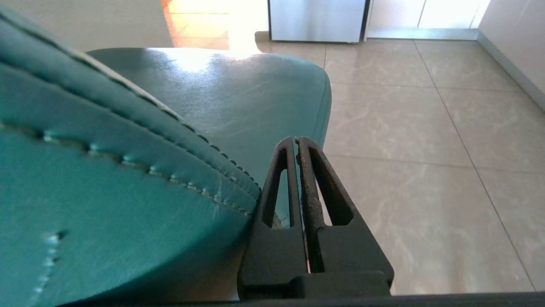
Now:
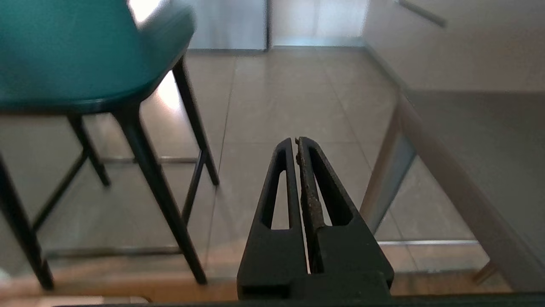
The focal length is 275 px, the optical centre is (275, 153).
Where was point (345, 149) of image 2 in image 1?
[458, 175]
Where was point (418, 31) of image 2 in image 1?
out of view
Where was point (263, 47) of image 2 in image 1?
[357, 39]
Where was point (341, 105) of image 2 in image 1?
[450, 116]
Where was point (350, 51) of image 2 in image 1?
[460, 46]
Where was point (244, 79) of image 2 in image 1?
[334, 78]
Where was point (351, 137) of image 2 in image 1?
[466, 160]
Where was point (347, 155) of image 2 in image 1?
[461, 183]
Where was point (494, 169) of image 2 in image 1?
out of view
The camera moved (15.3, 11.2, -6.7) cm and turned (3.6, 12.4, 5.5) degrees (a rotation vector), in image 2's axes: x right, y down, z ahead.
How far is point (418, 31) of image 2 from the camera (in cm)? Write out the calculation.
Same point in image 1: out of view, so can't triangulate
Estimated depth ≈ 138.1 cm
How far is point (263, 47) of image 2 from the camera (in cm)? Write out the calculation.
Same point in image 1: (357, 39)
Lens distortion: small
Without the rotation = (357, 39) rotated by (-3.6, -12.4, -5.5) degrees = (284, 58)
Shift in x = 284 - 263 = 21 px
Pixels from centre = 284 - 275 = 9 px
Depth = (focal length * move right - pixels from centre * move ahead) / shift = (275 * 15.3 - 9 * (-6.7)) / 21 = (4207.5 - (-60.3)) / 21 = 4267.8 / 21 = 203.2 cm
